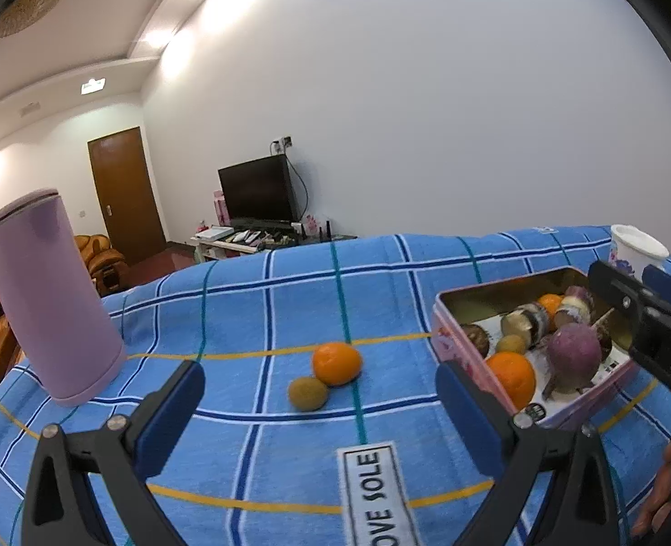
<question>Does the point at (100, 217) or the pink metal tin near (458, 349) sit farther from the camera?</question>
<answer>point at (100, 217)</answer>
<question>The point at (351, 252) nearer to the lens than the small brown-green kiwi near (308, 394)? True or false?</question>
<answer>False.</answer>
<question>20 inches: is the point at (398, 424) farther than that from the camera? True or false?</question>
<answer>False.</answer>
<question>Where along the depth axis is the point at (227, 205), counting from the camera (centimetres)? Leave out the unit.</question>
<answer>209.1</answer>
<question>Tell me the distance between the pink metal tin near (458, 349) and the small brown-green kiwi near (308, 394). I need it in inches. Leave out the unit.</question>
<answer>4.5</answer>
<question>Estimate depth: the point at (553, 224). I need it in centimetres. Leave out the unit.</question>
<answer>91.3</answer>
